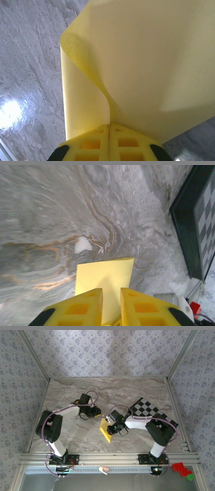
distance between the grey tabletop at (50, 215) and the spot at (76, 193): 0.033 metres
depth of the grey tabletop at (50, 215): 0.114 metres
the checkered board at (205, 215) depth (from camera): 0.294 metres
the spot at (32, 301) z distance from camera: 0.119 metres
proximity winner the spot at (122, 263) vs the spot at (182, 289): the spot at (122, 263)
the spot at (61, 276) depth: 0.133 metres
